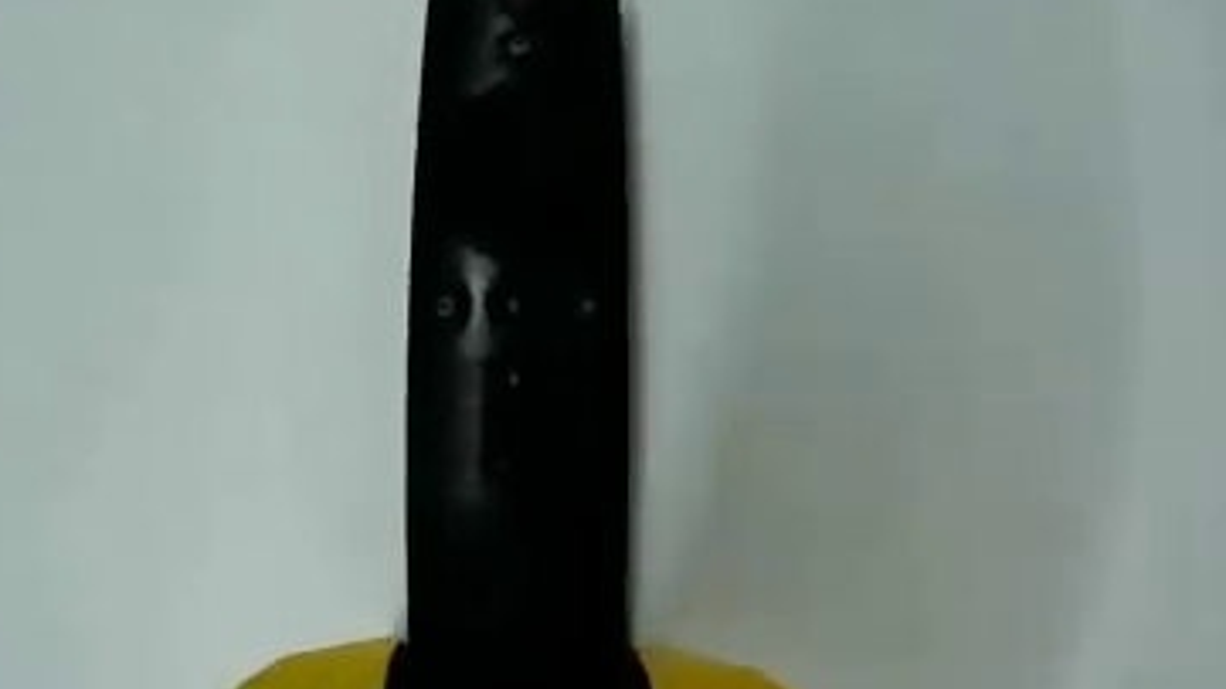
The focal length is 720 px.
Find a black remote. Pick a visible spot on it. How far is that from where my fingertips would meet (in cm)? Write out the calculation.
Where the fingertips would meet: pixel (514, 565), depth ~ 12.4 cm
Black remote: pixel (517, 232), depth ~ 11.1 cm
Forward = object depth - fingertip depth = 11.1 - 12.4 = -1.3 cm
Right of the fingertips ~ 0.1 cm
Down from the fingertips ~ -5.9 cm
Straight-line distance = sqrt(forward**2 + right**2 + down**2) = sqrt((-1.3)**2 + 0.1**2 + (-5.9)**2) = 6.0 cm
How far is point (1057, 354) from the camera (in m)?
0.126
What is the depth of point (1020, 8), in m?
0.138
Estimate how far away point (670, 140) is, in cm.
13.6
